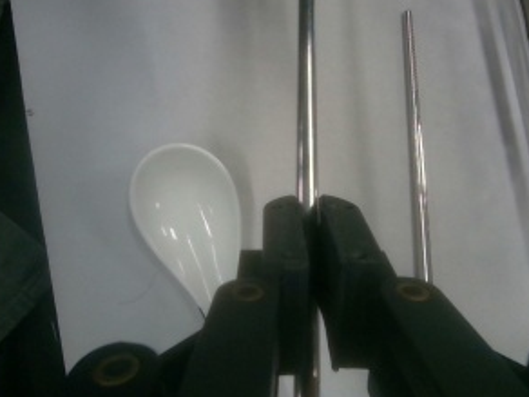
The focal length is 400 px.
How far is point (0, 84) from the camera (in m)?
0.23
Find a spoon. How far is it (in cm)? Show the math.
Location: (183, 200)
Opposite edges: (154, 253), (235, 186)
Size in the image = √((235 − 154)² + (253 − 186)²) = 105 px
Actual size ≈ 4.3 cm
Distance from the camera = focal length × actual size / size in the image = 400 × 4.3 / 105 = 16.4 cm
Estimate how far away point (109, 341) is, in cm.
16.8
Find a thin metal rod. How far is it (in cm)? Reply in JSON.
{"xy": [419, 185], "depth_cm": 18.9}
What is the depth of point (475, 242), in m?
0.19
